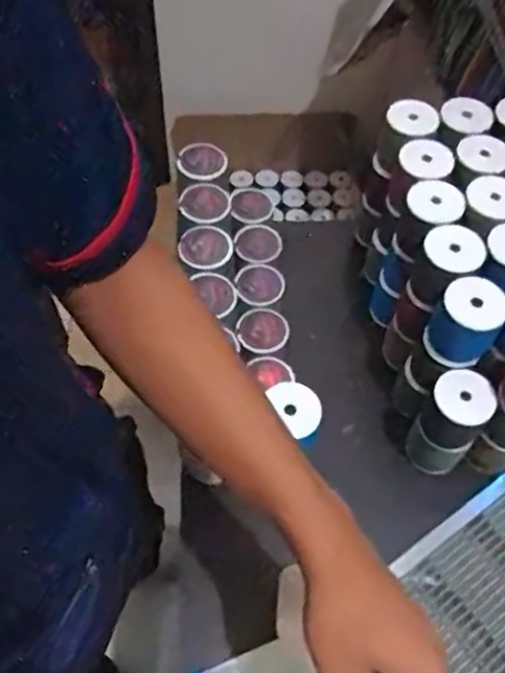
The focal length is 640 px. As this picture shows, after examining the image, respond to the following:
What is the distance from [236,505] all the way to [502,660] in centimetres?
28.0

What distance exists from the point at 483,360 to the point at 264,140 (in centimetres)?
110.1

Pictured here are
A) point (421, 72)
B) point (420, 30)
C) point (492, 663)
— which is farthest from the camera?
point (421, 72)

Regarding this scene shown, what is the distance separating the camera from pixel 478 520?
64.1 centimetres

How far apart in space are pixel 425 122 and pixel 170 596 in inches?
21.83

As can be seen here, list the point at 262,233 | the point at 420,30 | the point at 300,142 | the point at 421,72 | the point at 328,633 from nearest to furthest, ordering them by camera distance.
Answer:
the point at 328,633, the point at 262,233, the point at 420,30, the point at 421,72, the point at 300,142

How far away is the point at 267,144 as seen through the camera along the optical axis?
156.7cm

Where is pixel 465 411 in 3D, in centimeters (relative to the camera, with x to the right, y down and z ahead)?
(19.2, 6.7, 57.9)

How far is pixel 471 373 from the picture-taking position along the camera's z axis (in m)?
0.595

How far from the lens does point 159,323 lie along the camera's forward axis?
0.401 m

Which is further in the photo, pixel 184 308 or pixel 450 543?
pixel 450 543

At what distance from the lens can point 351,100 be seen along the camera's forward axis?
1.311 metres

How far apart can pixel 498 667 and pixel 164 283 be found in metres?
0.469

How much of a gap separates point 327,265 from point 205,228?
220 mm

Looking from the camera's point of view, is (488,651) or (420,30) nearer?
(488,651)

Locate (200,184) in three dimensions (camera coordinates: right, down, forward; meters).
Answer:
(-0.057, -0.167, 0.704)

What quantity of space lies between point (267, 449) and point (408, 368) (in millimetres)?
317

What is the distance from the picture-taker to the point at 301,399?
0.579 metres

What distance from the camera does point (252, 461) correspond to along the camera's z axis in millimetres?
393

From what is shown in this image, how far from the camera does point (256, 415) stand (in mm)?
390

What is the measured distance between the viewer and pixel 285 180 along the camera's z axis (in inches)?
61.97

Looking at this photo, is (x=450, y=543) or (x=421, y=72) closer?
(x=450, y=543)

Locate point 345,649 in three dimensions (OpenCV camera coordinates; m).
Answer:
(0.055, 0.185, 0.379)
